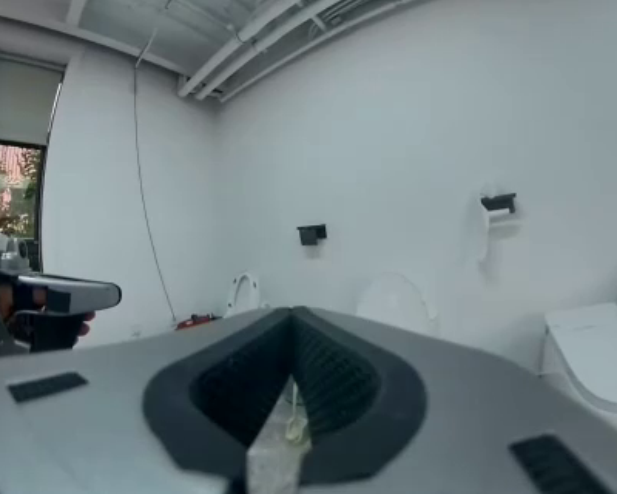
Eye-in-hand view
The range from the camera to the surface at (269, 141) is 184.0 cm.
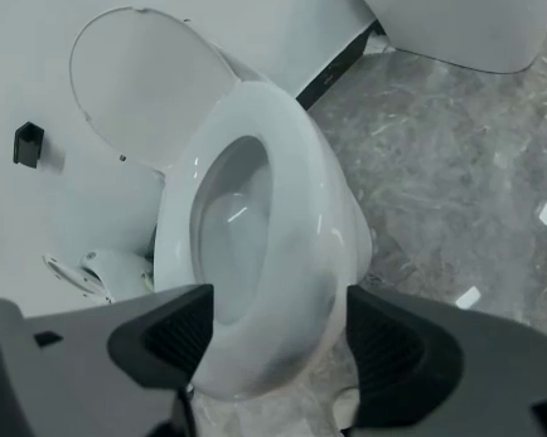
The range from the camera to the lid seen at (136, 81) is 31.5 cm.
